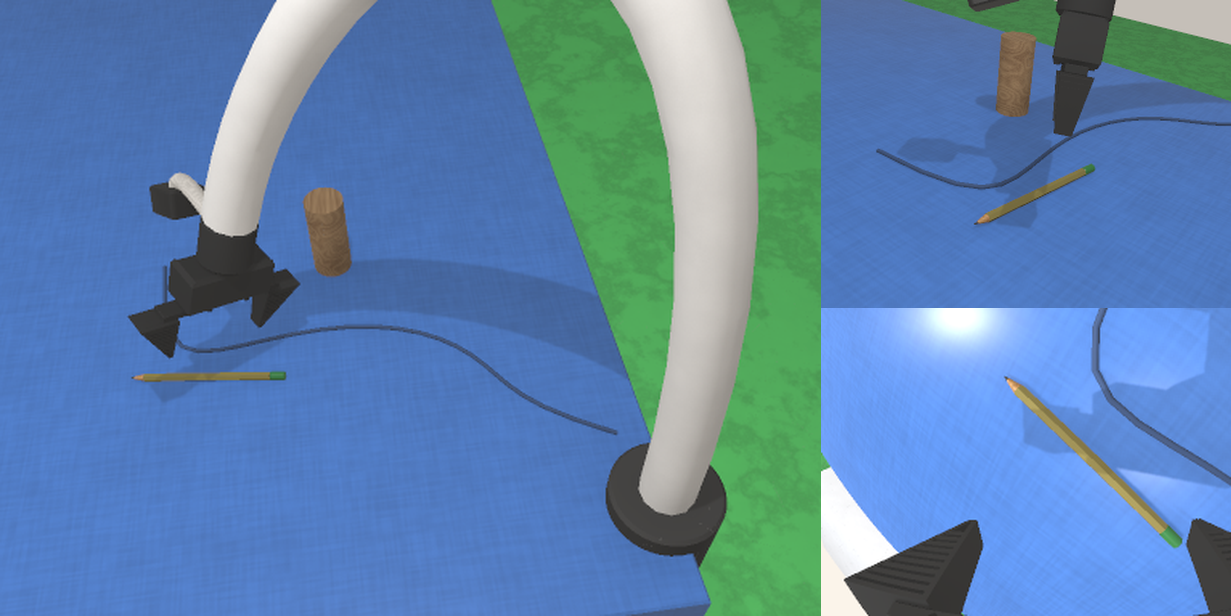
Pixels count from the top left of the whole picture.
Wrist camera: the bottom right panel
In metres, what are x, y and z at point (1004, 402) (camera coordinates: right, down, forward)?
(-0.014, -0.036, 0.168)

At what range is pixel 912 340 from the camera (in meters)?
0.193

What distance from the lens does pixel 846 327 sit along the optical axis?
241 millimetres

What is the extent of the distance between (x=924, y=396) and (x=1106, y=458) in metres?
0.144

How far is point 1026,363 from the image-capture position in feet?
0.502

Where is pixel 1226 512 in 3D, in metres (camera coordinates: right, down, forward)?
(0.108, 0.028, 0.121)

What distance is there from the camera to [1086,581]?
0.184 meters

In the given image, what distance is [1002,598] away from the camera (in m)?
0.240

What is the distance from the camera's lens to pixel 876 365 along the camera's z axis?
0.739 ft

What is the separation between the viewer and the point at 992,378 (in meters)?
0.167

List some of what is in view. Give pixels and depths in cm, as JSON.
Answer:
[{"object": "pencil", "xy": [1095, 464], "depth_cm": 14.4}]

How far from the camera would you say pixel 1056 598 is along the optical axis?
205 mm
